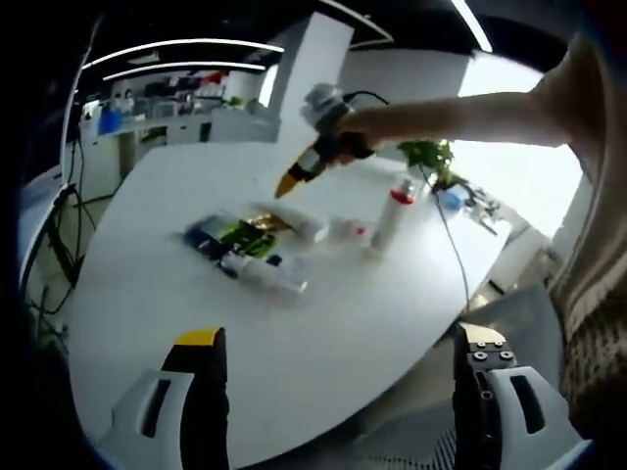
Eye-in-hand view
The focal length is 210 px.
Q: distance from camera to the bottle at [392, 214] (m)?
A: It's about 0.348 m away.
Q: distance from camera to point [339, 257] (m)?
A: It's about 0.365 m away.
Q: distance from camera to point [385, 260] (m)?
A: It's about 0.392 m away.
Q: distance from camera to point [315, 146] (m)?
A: It's about 0.295 m away.
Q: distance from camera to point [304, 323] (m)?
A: It's about 0.238 m away.
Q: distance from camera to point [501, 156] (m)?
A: It's about 1.547 m away.
